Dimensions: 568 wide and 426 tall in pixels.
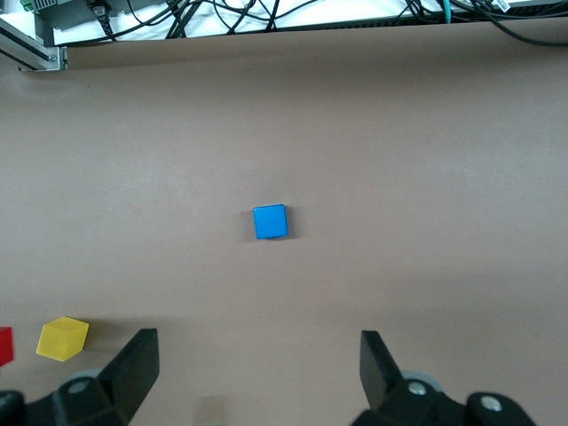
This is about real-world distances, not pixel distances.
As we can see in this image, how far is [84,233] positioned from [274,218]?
0.343 m

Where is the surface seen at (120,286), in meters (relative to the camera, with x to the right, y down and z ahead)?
(-0.290, 0.126, 0.597)

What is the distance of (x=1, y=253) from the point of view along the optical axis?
60.5cm

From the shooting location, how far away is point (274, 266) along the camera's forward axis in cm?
58.5

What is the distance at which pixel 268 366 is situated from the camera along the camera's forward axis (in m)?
0.587

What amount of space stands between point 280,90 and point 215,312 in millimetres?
397

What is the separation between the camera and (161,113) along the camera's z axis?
1.947ft

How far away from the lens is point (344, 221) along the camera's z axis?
1.904 ft

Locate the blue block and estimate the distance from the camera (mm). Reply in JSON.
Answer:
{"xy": [269, 222], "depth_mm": 537}

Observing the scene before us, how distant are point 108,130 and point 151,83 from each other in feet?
0.365

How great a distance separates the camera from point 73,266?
60.1 cm

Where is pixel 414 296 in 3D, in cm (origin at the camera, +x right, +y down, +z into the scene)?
(21.6, 13.9, 57.5)

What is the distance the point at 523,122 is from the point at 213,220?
0.546 m

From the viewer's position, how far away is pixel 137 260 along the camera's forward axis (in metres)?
0.596

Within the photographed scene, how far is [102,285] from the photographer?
1.964 ft
